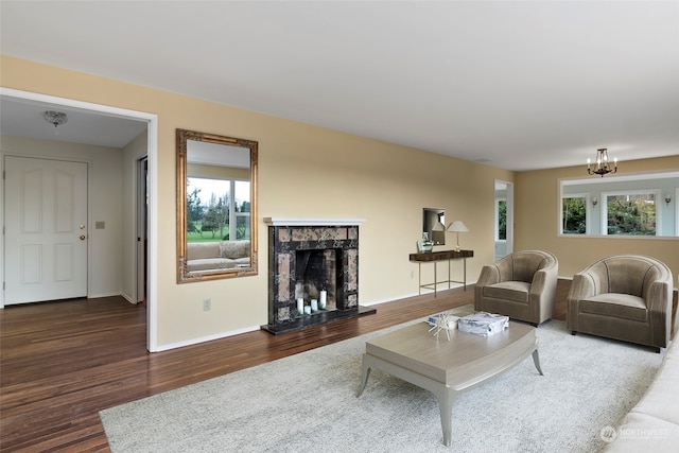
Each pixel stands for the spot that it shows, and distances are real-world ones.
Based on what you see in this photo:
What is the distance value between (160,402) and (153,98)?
2.61 meters

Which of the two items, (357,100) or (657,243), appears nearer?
(357,100)

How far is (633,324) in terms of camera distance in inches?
135

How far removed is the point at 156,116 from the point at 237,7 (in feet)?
5.71

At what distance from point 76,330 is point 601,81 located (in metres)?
5.80

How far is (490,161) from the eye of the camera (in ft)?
23.6

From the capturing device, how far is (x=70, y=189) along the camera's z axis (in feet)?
18.4

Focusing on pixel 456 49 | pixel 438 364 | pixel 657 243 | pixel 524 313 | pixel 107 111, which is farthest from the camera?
pixel 657 243

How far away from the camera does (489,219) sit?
303 inches

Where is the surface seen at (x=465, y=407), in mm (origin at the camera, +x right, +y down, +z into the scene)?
(812, 1172, 2348)

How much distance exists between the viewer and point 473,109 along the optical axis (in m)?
3.96

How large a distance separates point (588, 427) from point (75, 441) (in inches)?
115

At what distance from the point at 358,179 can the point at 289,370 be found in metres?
2.98

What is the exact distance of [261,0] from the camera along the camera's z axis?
202 centimetres

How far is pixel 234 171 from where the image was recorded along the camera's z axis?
3.95 meters

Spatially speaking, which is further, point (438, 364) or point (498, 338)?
point (498, 338)

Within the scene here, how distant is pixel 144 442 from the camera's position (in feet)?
6.52

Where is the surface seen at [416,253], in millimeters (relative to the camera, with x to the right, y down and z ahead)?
(1284, 443, 6066)

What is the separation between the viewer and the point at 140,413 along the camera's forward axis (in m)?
2.29

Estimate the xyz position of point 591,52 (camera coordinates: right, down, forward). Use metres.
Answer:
(1.81, -1.25, 2.62)

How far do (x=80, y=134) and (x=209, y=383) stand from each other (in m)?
4.32

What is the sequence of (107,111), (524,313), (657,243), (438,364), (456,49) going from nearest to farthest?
(438,364) → (456,49) → (107,111) → (524,313) → (657,243)
